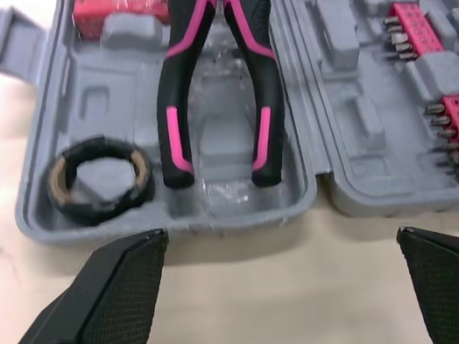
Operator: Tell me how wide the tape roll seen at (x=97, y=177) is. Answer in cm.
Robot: Close to 4.2 centimeters.
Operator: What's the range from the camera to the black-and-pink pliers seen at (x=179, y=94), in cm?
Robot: Somewhere near 13.8 centimeters.
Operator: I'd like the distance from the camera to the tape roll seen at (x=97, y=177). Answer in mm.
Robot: The camera is 153 millimeters from the tape roll seen at (x=97, y=177).
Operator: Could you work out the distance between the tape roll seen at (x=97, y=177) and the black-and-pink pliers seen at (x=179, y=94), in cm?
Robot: Looks like 5.3 centimeters.
